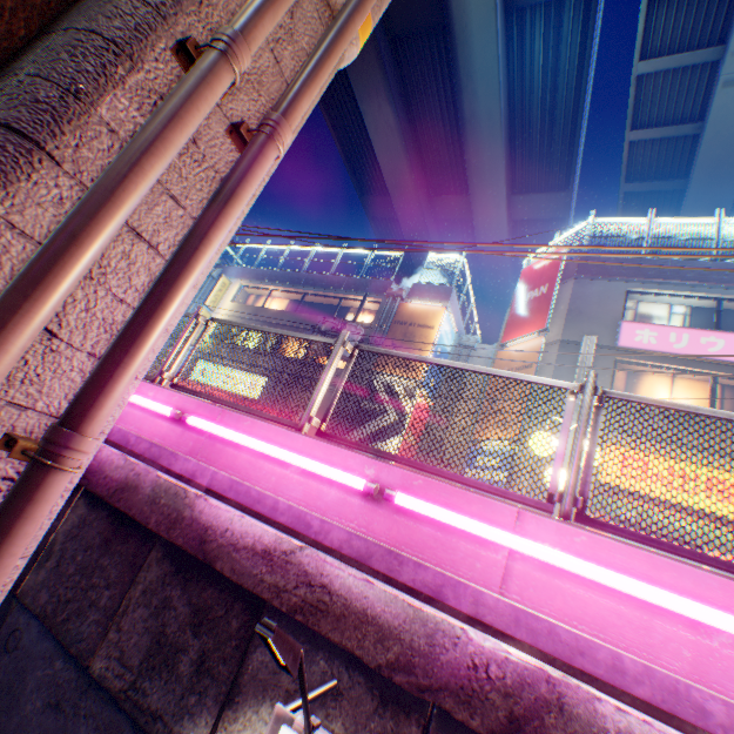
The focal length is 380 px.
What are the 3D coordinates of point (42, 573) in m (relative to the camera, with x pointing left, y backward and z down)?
(2.90, -3.38, 1.86)

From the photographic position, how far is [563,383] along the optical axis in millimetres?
3417

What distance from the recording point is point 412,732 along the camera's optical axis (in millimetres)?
2009

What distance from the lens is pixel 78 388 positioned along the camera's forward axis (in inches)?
91.1

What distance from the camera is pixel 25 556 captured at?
2.25 m

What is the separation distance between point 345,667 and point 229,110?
3.90m

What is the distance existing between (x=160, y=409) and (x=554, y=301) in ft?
50.5

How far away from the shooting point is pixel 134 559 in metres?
3.11

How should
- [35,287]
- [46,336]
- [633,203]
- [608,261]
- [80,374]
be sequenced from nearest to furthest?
[35,287], [46,336], [80,374], [608,261], [633,203]

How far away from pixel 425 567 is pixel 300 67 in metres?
4.16

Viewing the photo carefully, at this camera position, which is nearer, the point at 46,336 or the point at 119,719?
the point at 46,336

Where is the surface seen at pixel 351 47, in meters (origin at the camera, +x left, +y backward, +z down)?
(0.15, -3.89, -3.28)

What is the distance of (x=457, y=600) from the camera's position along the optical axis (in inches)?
83.1

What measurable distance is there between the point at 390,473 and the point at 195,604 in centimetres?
172

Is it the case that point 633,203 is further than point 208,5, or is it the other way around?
point 633,203

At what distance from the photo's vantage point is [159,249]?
8.50 ft

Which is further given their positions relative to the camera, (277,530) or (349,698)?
(277,530)

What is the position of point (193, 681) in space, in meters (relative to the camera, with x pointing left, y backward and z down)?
(1.16, -2.51, 2.11)

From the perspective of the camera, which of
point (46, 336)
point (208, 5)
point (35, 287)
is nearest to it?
point (35, 287)

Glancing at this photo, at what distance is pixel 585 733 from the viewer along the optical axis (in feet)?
5.49

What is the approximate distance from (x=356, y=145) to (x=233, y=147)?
105 feet

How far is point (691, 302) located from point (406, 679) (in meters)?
16.8

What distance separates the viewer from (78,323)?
2.25m
